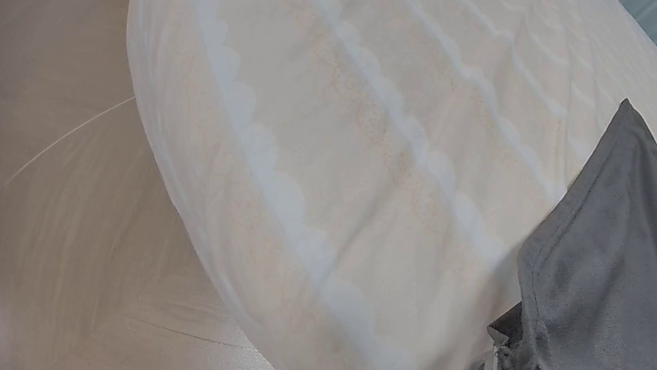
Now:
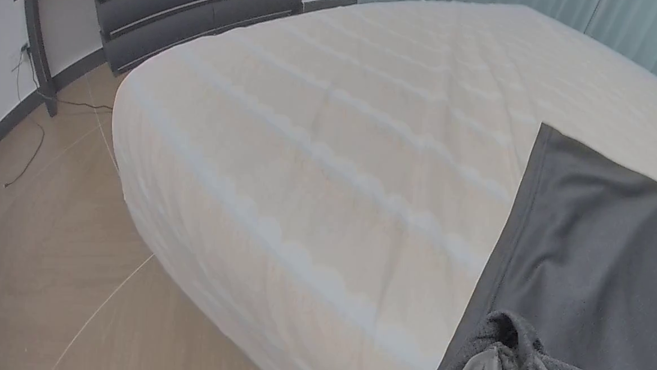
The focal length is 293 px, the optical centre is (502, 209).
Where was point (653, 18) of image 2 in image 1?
out of view
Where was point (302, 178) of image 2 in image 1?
[309, 55]
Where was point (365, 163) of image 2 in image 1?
[393, 67]
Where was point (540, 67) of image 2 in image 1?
[612, 56]
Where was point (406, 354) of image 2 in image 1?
[353, 330]
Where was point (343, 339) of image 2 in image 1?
[280, 279]
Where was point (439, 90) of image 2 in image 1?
[506, 28]
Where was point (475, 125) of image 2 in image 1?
[532, 82]
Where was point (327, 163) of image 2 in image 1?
[347, 49]
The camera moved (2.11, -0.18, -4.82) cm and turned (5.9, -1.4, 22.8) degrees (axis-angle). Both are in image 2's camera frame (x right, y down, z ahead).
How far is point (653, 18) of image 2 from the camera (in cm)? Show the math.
In image 1: out of view, so can't triangulate
Depth by eye ≈ 124.3 cm
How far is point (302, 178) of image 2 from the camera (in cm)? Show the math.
In image 1: (309, 55)
Lens distortion: too large to triangulate
Depth by eye ≈ 19.2 cm
